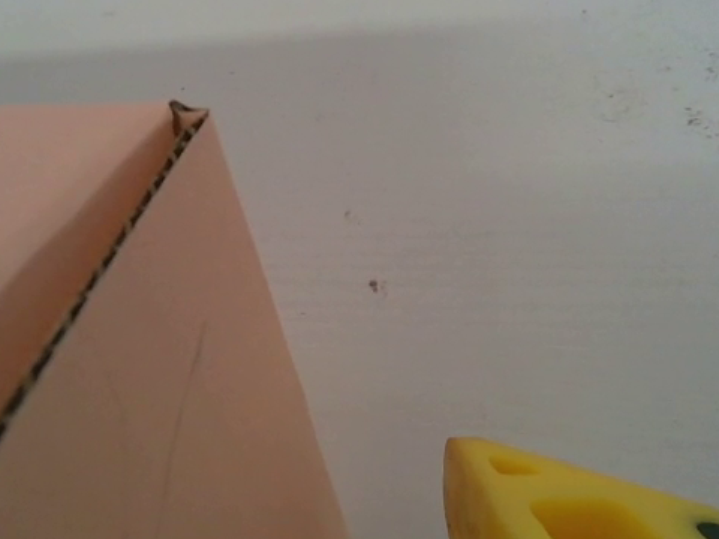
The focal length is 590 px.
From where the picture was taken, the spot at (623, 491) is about 74 mm away.
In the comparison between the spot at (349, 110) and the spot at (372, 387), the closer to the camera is the spot at (372, 387).
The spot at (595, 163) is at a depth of 141 mm.
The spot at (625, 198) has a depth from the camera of 138 mm.
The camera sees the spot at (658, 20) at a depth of 148 mm.
